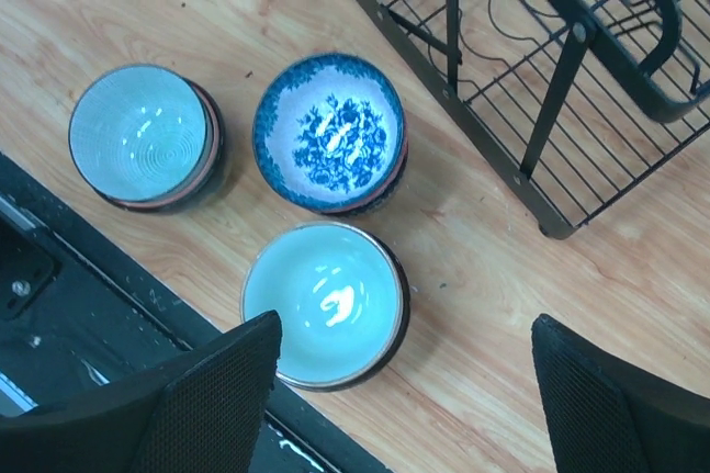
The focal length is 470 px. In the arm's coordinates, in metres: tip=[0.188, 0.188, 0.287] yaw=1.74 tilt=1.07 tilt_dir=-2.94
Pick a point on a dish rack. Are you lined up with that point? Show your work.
Dish rack: pixel (549, 104)
Spot straight below the gripper: (435, 344)
Gap right in the picture: about 0.072 m
Gap up in the picture: about 0.131 m
Picture right, in the arm's axes = (cos(yaw), sin(yaw)) = (cos(1.74), sin(1.74)) = (-0.168, 0.986)
Picture up, in the arm's axes = (-sin(yaw), cos(yaw)) = (-0.986, -0.168)
Move = gap right * picture right + gap up * picture up = 0.072 * (-0.168, 0.986) + 0.131 * (-0.986, -0.168) = (-0.141, 0.049) m
New position = tip + move = (0.188, 0.188) + (-0.141, 0.049) = (0.047, 0.237) m
Length of the move = sqrt((-0.141)^2 + 0.049^2) = 0.149 m
Lined up (within 0.02 m)? 0.149 >= 0.02, so no
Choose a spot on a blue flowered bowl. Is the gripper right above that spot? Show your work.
Blue flowered bowl: pixel (329, 121)
Spot straight below the gripper: (435, 344)
Gap right in the picture: about -0.086 m
Gap up in the picture: about 0.184 m
Picture right, in the arm's axes = (cos(yaw), sin(yaw)) = (cos(1.74), sin(1.74)) = (-0.168, 0.986)
Picture up, in the arm's axes = (-sin(yaw), cos(yaw)) = (-0.986, -0.168)
Move = gap right * picture right + gap up * picture up = -0.086 * (-0.168, 0.986) + 0.184 * (-0.986, -0.168) = (-0.167, -0.116) m
New position = tip + move = (0.188, 0.188) + (-0.167, -0.116) = (0.021, 0.072) m
Length of the move = sqrt((-0.167)^2 + (-0.116)^2) = 0.203 m
Lined up (within 0.02 m)? 0.203 >= 0.02, so no
